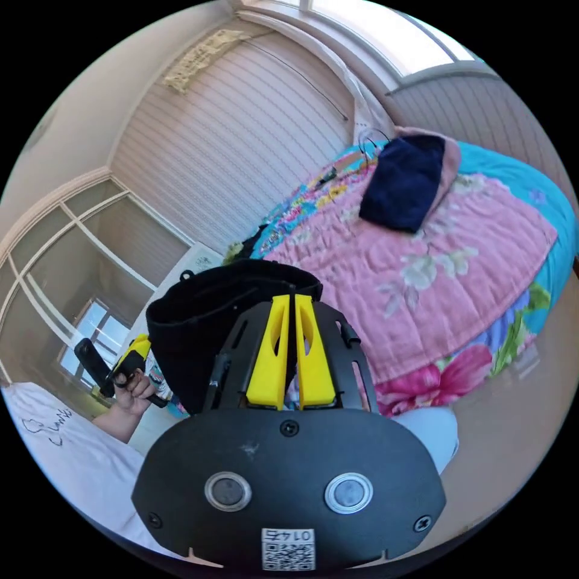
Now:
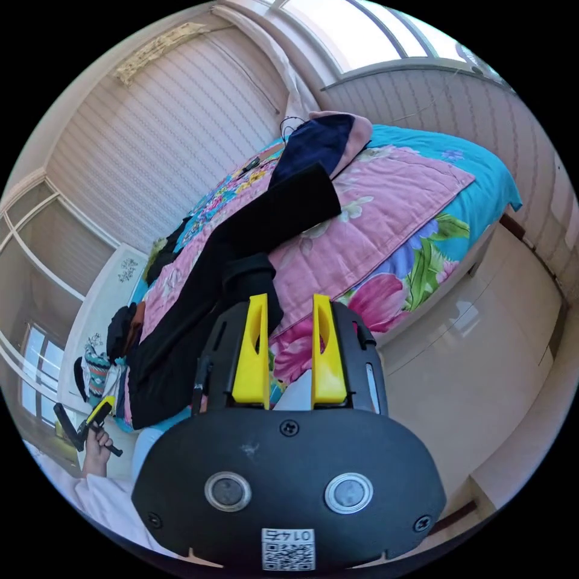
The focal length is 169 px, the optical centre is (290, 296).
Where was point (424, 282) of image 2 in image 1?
[508, 354]
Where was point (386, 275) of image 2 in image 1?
[481, 346]
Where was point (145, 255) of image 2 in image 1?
[220, 256]
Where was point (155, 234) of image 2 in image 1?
[231, 238]
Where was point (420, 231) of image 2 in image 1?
[516, 303]
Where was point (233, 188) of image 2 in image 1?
[312, 200]
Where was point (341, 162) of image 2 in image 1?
[438, 193]
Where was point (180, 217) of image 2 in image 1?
[255, 223]
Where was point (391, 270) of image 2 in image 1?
[486, 341]
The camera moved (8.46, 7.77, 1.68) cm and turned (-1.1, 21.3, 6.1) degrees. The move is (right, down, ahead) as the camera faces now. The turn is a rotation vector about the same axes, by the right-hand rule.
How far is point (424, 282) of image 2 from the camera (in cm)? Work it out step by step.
Same point in image 1: (508, 354)
Lens distortion: too large to triangulate
Depth by eye ≈ 22.3 cm
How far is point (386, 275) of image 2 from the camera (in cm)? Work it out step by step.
Same point in image 1: (481, 346)
Lens distortion: too large to triangulate
Depth by eye ≈ 23.6 cm
